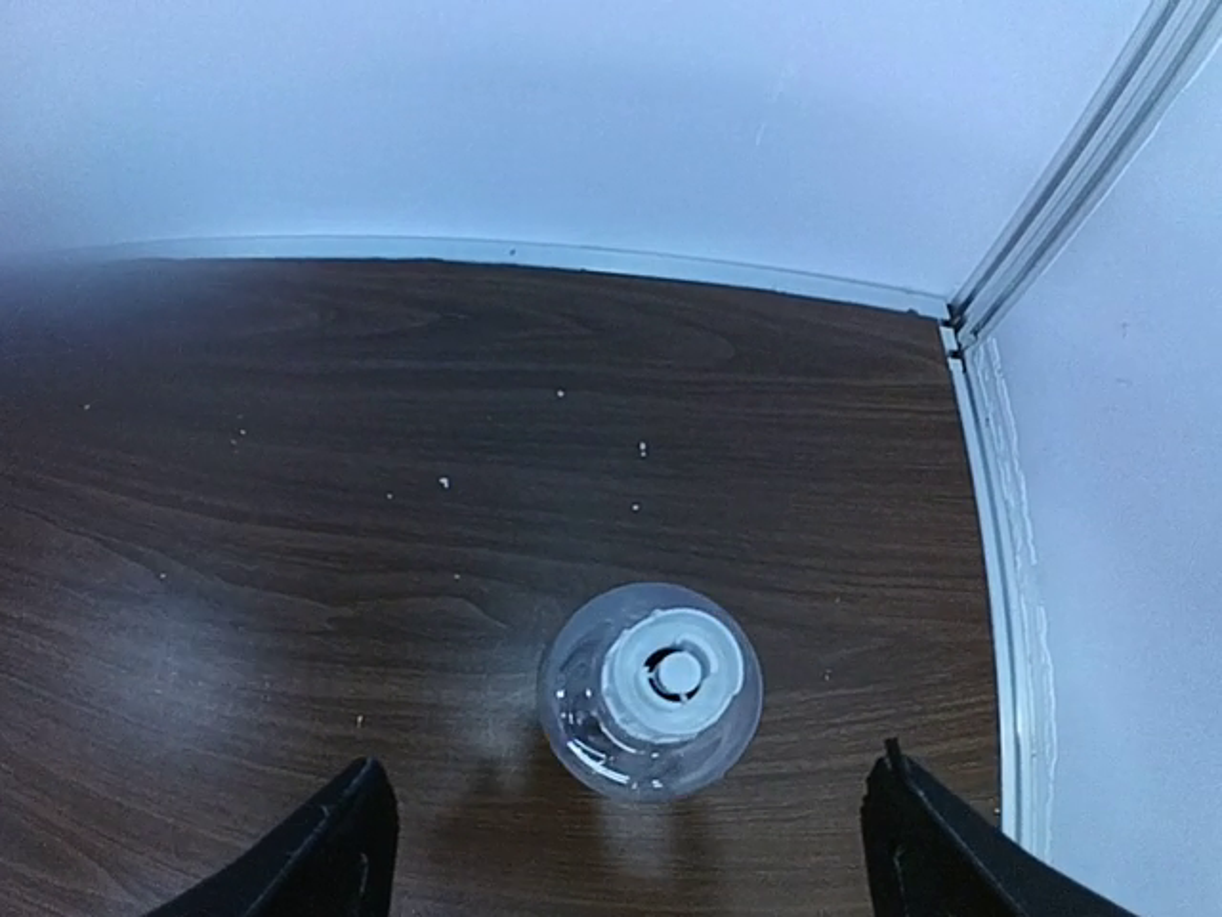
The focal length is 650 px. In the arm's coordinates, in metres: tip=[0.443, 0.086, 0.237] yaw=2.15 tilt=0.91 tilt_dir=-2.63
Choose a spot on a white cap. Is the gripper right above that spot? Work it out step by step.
White cap: at (673, 669)
Going straight down, the gripper lands at: (606, 789)
Gap right in the image ≈ 0.013 m
Gap up in the image ≈ 0.029 m
Image right, in the arm's axes = (cos(yaw), sin(yaw)) = (cos(2.15), sin(2.15)) = (-0.547, 0.837)
Image up, in the arm's axes = (-sin(yaw), cos(yaw)) = (-0.837, -0.547)
Move = gap right * image right + gap up * image up = 0.013 * (-0.547, 0.837) + 0.029 * (-0.837, -0.547) = (-0.031, -0.005) m
Target = tip + move = (0.443, 0.086) + (-0.031, -0.005) = (0.412, 0.081) m
Distance to move = sqrt((-0.031)^2 + (-0.005)^2) = 0.031 m
Lined up (within 0.02 m)? 0.031 >= 0.02, so no
